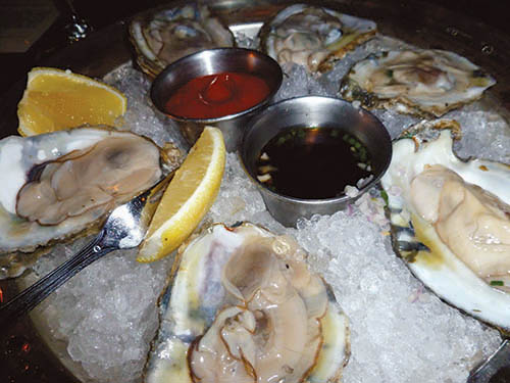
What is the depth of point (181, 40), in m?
0.246
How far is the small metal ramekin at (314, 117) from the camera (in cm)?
19.2
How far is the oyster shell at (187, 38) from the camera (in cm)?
26.1
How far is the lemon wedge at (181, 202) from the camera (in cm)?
19.0
